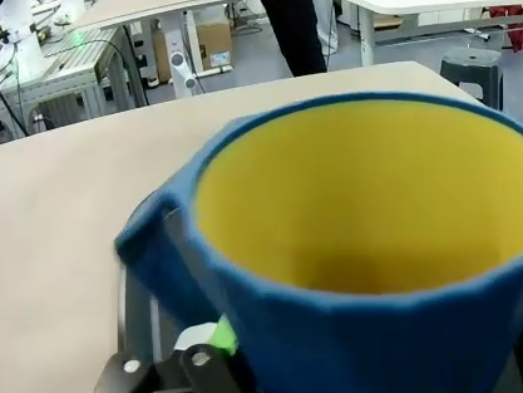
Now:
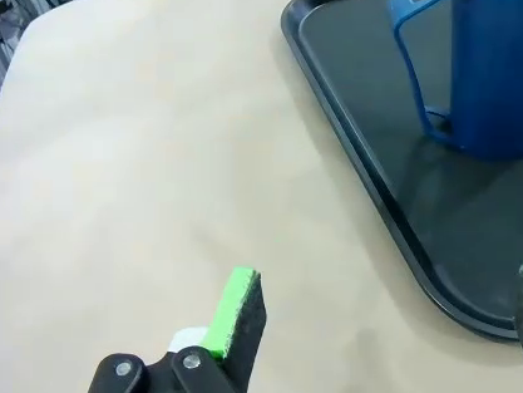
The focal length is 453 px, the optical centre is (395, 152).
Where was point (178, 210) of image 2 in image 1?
out of view
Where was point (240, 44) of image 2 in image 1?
[89, 242]
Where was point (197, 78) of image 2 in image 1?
[31, 283]
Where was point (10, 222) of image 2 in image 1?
out of view
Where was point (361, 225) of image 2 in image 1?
out of view
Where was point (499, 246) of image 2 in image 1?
out of view
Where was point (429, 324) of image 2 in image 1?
out of view
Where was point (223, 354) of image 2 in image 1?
on the gripper
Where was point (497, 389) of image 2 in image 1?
out of view
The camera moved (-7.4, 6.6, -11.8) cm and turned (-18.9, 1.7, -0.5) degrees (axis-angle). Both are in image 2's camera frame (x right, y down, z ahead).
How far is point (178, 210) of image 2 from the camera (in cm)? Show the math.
Same point in image 1: out of view, so can't triangulate
Depth by eye ≈ 24.9 cm
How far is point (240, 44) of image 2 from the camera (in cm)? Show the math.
Same point in image 1: (89, 242)
Lens distortion: too large to triangulate
Depth by eye ≈ 35.7 cm
